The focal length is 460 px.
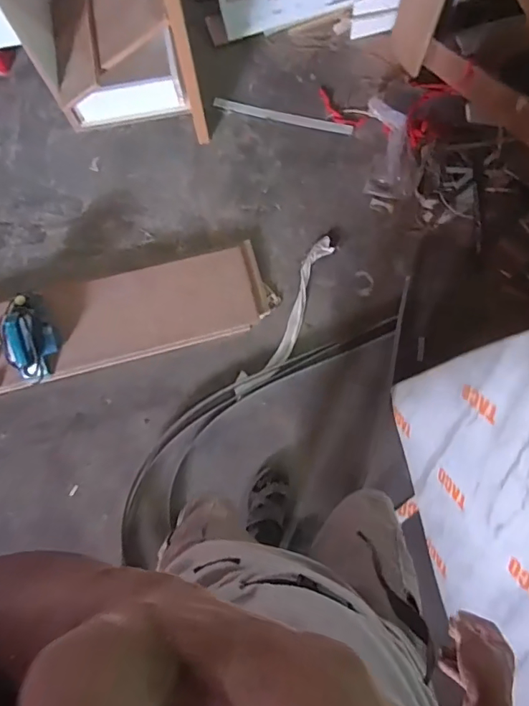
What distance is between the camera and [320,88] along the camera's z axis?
1.81 metres

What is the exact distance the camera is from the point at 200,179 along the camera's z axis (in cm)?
174.3

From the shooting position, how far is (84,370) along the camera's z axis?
153.1cm

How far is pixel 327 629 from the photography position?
14.58 inches

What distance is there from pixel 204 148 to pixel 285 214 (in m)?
0.44

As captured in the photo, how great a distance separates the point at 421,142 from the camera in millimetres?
1659

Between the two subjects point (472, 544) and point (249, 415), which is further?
point (249, 415)

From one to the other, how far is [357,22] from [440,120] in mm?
599

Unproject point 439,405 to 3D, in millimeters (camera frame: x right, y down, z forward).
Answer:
(462, 132, 1199)

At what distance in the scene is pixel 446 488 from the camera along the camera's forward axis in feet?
4.01

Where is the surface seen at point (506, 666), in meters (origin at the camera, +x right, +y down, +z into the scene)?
(0.292, 0.375, 0.564)

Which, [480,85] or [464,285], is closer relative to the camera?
[480,85]

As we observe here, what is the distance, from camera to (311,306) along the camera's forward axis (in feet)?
5.12

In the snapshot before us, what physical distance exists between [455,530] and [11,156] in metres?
2.05

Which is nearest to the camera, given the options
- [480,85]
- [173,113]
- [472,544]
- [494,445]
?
[494,445]

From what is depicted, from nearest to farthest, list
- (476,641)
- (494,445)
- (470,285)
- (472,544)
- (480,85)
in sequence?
1. (476,641)
2. (494,445)
3. (472,544)
4. (480,85)
5. (470,285)

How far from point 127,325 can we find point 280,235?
0.62 meters

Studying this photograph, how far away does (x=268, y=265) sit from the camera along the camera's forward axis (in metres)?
1.59

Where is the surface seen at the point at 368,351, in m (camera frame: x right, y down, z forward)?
(0.342, -0.012, 1.494)

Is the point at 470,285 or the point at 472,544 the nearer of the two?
the point at 472,544

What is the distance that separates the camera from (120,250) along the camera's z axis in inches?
65.94

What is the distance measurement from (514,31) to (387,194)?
0.88 m

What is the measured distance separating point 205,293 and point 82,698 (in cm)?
149.3
